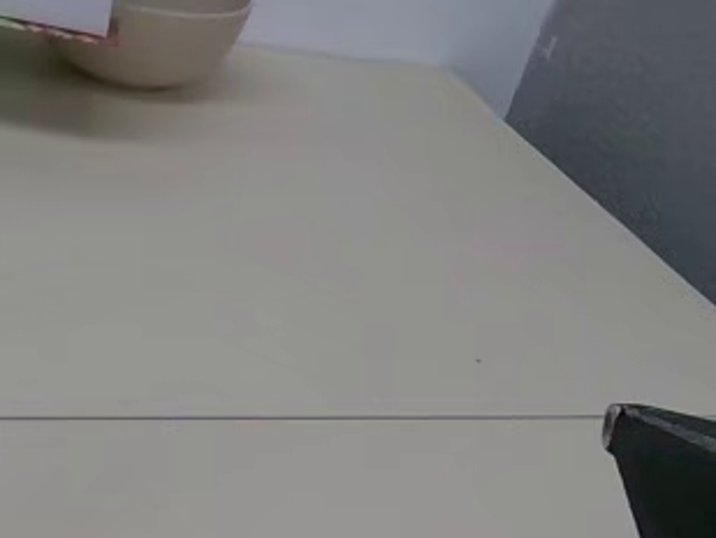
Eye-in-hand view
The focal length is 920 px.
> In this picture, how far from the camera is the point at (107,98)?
about 50.3 centimeters
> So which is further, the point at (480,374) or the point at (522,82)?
the point at (522,82)
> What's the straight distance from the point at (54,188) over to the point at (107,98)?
about 11.7 centimeters
